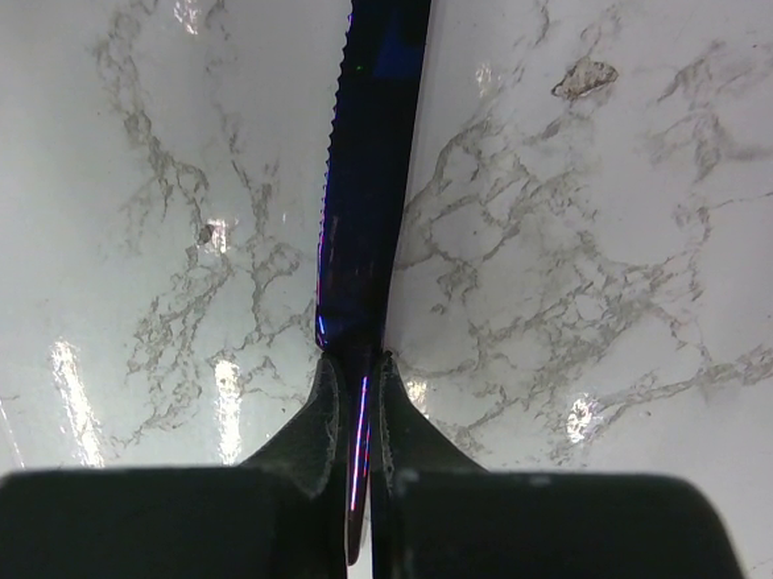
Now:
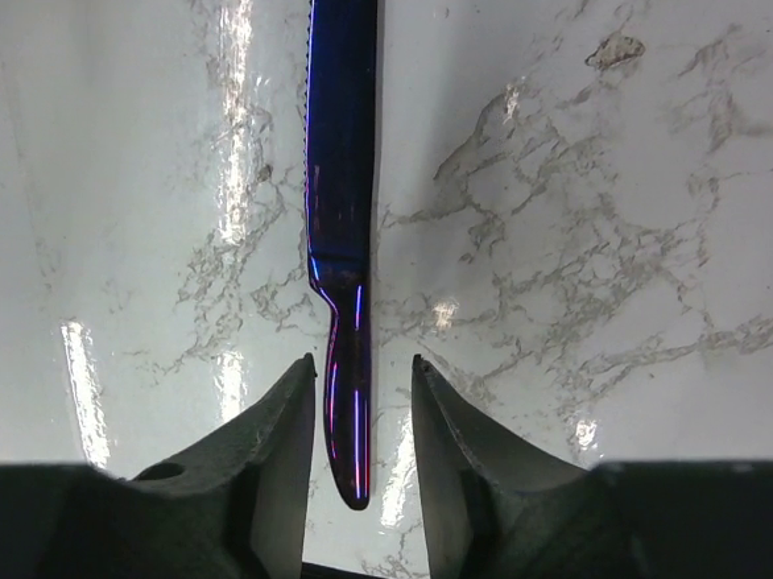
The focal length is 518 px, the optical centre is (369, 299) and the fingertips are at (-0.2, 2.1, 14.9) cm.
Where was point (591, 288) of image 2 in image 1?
[577, 330]
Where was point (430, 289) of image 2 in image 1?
[401, 343]
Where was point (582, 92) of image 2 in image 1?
[551, 126]
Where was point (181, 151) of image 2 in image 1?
[109, 217]
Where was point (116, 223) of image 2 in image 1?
[49, 297]
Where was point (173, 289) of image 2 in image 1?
[121, 361]
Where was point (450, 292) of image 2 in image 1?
[423, 344]
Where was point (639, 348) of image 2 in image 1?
[633, 387]
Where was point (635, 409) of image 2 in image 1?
[633, 448]
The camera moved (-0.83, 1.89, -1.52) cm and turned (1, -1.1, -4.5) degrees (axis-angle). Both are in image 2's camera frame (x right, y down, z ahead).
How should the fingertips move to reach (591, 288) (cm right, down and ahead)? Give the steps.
Match in image 1: (577, 330)
Lens distortion: small
Without the rotation = (577, 330) rotated by (-1, 1.1, 4.5) degrees = (585, 356)
Parallax in y = 356 − 288 = 68 px
Pixels from centre = 356 − 299 = 57 px
Depth = (focal length × move down − pixels from centre × move ahead) / parallax = (518 × 1.89 − 57 × (-1.52)) / 68 = (979.02 − (-86.64)) / 68 = 1065.66 / 68 = 15.7 cm
Right of the camera = (x − centre x) × depth / focal length = (591 − 369) × 15.7 / 518 = 6.7 cm
Down from the camera = (y − centre y) × depth / focal length = (288 − 299) × 15.7 / 518 = -0.3 cm
Offset = (right, down, depth) − fingertips = (6.7, -0.3, 15.7) − (-0.2, 2.1, 14.9) = (6.9, -2.4, 0.8) cm
If I closed now, would that point be between the fingertips? no
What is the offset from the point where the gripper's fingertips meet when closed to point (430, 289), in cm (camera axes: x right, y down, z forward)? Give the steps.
Match in image 1: (401, 343)
Lens distortion: small
Without the rotation = (401, 343) rotated by (-1, 1.1, 4.5) degrees = (407, 355)
Parallax in y = 355 − 289 = 66 px
Pixels from centre = 355 − 299 = 56 px
Depth = (focal length × move down − pixels from centre × move ahead) / parallax = (518 × 1.89 − 56 × (-1.52)) / 66 = (979.02 − (-85.12)) / 66 = 1064.14 / 66 = 16.1 cm
Right of the camera = (x − centre x) × depth / focal length = (430 − 369) × 16.1 / 518 = 1.9 cm
Down from the camera = (y − centre y) × depth / focal length = (289 − 299) × 16.1 / 518 = -0.3 cm
Offset = (right, down, depth) − fingertips = (1.9, -0.3, 16.1) − (-0.2, 2.1, 14.9) = (2.1, -2.4, 1.2) cm
If I closed now, would that point be between the fingertips? no
